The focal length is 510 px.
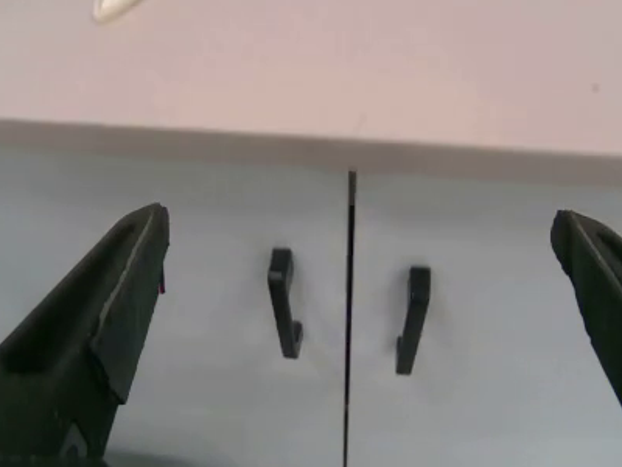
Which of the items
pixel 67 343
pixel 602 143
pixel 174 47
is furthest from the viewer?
pixel 174 47

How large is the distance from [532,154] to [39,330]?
0.574ft

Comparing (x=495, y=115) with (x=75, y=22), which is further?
(x=75, y=22)

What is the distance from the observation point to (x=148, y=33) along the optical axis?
0.260 meters

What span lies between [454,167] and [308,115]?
0.063 metres

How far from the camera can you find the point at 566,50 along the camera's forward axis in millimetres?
228

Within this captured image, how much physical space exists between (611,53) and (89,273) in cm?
23.7

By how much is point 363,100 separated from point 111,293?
152 mm

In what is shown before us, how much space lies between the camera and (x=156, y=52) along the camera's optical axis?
24.9 cm

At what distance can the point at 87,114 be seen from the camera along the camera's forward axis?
0.220 m

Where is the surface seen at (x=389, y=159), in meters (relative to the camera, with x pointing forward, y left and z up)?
(0.204, -0.032, 0.030)

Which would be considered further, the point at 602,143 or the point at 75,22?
the point at 75,22

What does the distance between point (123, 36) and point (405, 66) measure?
143 mm

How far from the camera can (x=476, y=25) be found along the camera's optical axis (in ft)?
0.797

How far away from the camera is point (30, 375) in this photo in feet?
0.245

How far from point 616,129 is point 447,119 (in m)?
0.065

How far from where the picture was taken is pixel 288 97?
0.220 metres

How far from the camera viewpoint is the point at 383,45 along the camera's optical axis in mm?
238

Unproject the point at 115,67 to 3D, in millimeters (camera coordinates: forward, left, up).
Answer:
(243, 92, 78)

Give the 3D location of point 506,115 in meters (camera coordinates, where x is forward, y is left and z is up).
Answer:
(0.203, -0.079, 0.047)

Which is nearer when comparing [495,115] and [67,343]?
[67,343]

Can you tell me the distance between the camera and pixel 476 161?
0.198 metres

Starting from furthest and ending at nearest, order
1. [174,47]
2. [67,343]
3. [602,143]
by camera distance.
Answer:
[174,47]
[602,143]
[67,343]
